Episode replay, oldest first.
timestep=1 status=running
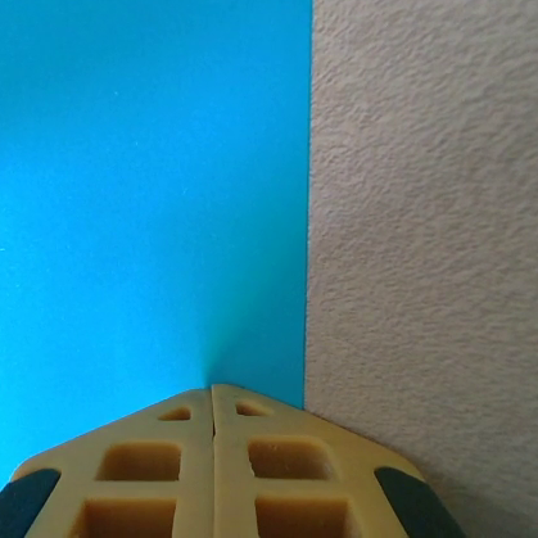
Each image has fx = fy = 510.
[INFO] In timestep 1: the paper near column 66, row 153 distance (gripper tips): 2.2 in
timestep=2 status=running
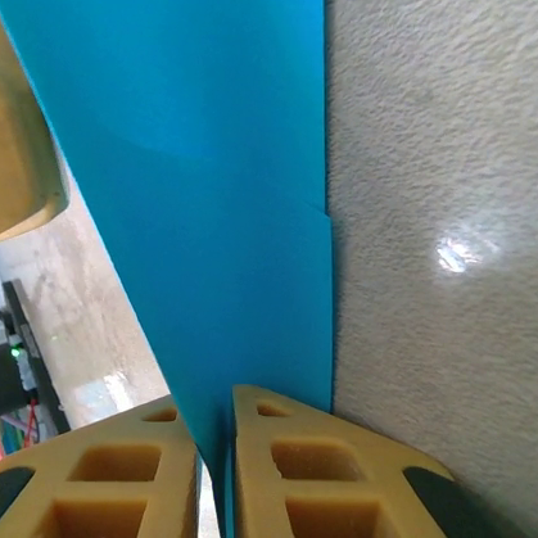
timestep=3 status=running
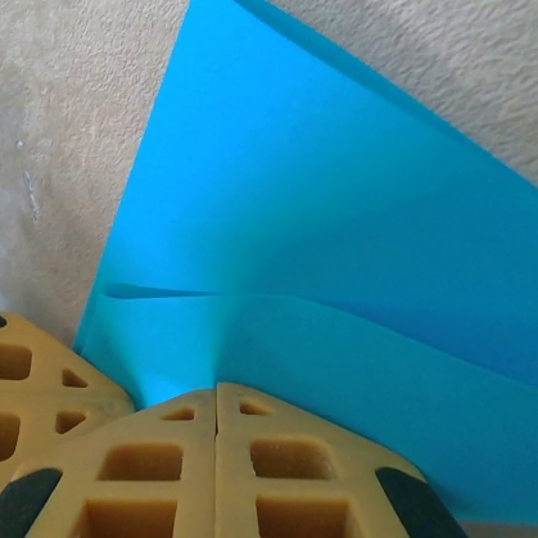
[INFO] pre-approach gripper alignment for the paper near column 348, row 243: Right by 0.6 in, then up by 1.6 in
